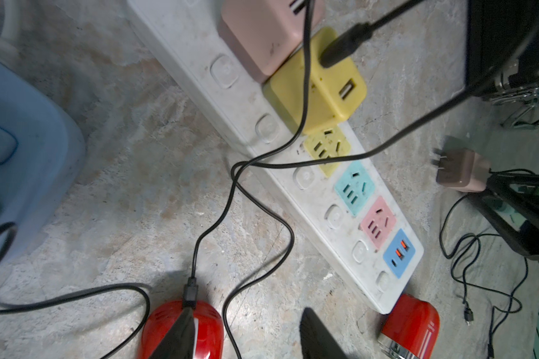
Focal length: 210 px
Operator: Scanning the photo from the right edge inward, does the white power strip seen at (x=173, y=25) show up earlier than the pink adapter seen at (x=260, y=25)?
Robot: No
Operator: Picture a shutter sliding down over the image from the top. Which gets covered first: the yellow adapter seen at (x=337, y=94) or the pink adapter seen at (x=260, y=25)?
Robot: The pink adapter
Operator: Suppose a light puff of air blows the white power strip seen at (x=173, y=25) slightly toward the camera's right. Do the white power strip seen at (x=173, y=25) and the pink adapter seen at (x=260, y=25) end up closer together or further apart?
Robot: Closer together
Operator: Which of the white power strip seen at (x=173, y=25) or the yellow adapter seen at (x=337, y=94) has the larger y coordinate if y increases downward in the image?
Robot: The yellow adapter
